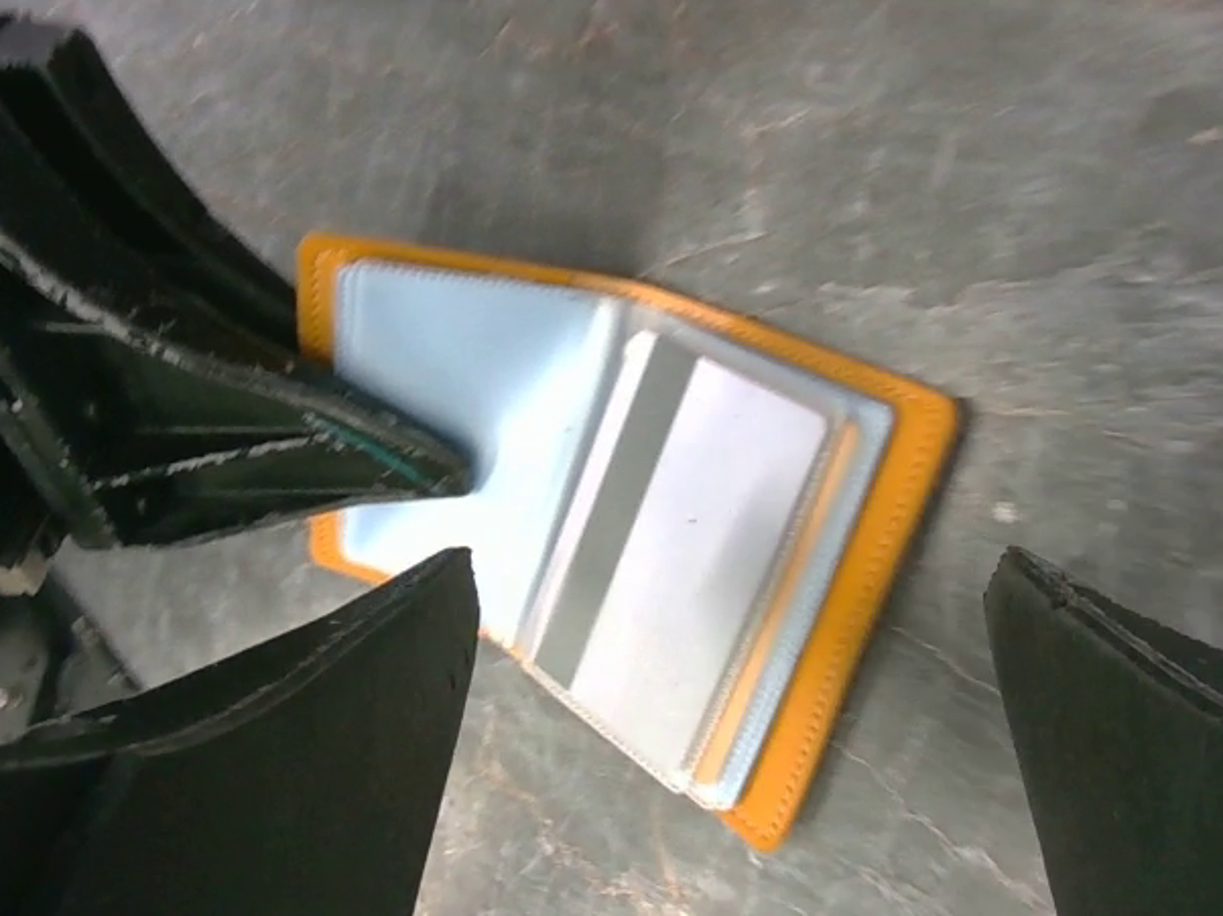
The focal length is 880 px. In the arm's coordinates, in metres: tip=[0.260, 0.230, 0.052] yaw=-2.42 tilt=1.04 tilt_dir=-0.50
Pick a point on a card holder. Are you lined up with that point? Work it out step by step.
Card holder: at (712, 462)
Spot straight below the gripper: (815, 556)
Gap right in the image ~ -0.025 m
Gap up in the image ~ 0.020 m
Image right, in the arm's axes = (cos(yaw), sin(yaw)) = (cos(-2.42), sin(-2.42)) = (-0.751, -0.661)
Image up, in the arm's axes = (-sin(yaw), cos(yaw)) = (0.661, -0.751)
Move = gap right * image right + gap up * image up = -0.025 * (-0.751, -0.661) + 0.020 * (0.661, -0.751) = (0.032, 0.002) m
Target = tip + move = (0.260, 0.230) + (0.032, 0.002) = (0.292, 0.232) m
Length of the move = sqrt(0.032**2 + 0.002**2) = 0.032 m
Lined up (within 0.02 m)? 0.032 >= 0.02, so no
